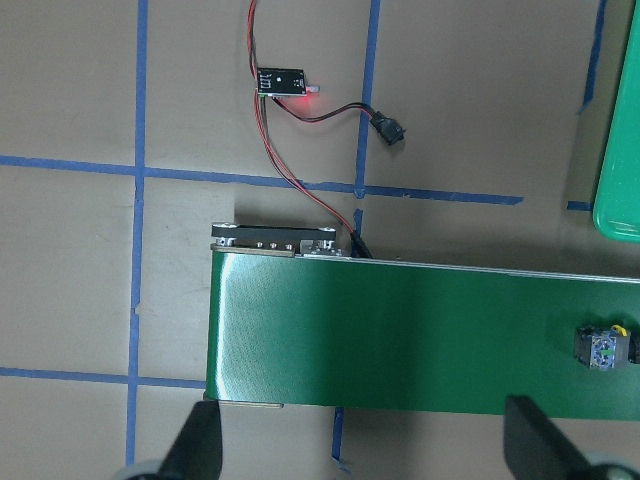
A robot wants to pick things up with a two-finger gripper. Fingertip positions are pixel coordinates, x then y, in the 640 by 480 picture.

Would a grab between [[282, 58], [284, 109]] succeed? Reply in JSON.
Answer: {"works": true}

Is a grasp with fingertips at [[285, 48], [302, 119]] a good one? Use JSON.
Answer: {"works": true}

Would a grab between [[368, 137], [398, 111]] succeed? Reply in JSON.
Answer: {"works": true}

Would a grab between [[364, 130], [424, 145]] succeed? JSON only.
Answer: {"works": false, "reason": "slips"}

